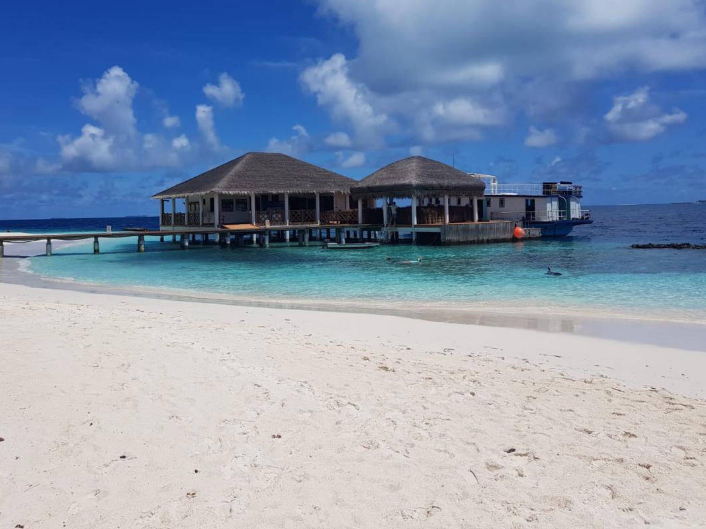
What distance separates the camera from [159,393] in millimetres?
5096

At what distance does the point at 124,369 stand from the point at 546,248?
2975 centimetres

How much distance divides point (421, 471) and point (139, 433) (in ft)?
6.73

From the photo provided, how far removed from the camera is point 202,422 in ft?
14.6

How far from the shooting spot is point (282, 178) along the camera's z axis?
116 feet

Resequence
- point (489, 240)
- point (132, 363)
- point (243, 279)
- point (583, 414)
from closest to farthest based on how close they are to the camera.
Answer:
1. point (583, 414)
2. point (132, 363)
3. point (243, 279)
4. point (489, 240)

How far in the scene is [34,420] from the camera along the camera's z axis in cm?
431

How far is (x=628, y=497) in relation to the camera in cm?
350

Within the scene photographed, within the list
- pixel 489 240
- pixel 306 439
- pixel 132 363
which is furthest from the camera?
pixel 489 240

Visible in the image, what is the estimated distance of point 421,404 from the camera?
5085 mm

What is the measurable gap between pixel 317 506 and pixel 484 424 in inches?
72.3

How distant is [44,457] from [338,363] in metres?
3.40

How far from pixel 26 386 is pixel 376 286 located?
40.3 feet

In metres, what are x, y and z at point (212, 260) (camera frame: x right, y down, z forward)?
(-6.44, -0.20, 26.22)

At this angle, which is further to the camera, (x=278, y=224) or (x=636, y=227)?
(x=636, y=227)

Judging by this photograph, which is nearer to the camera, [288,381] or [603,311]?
[288,381]

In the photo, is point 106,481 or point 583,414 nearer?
point 106,481

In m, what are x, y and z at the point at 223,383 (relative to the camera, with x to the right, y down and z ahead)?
(-1.23, 1.13, 5.46)

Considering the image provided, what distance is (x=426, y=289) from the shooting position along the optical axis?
1608cm

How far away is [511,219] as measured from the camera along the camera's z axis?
1540 inches

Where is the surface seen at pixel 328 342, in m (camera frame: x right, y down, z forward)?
(-0.34, 1.08, 8.05)

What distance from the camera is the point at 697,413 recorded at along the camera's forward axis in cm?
512

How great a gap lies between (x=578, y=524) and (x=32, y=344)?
243 inches
